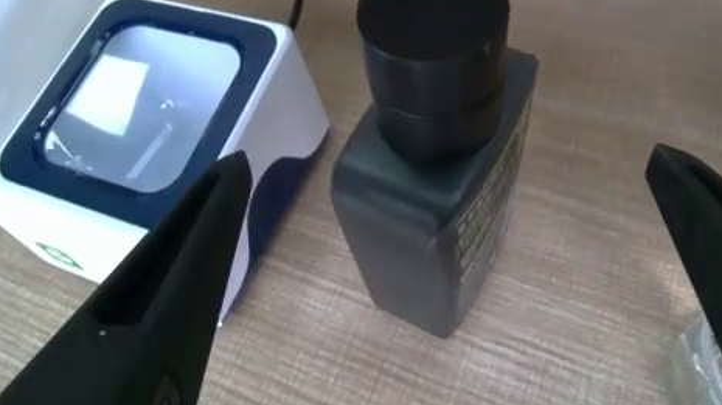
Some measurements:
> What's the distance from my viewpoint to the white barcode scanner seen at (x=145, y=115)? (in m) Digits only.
0.202
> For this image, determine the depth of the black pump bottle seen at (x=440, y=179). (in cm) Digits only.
11.6
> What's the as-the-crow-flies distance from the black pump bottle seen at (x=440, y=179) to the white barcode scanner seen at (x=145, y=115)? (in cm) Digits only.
13.6
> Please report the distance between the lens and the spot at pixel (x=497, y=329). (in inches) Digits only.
7.7
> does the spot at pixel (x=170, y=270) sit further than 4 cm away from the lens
yes
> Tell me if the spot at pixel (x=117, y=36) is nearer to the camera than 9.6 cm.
no
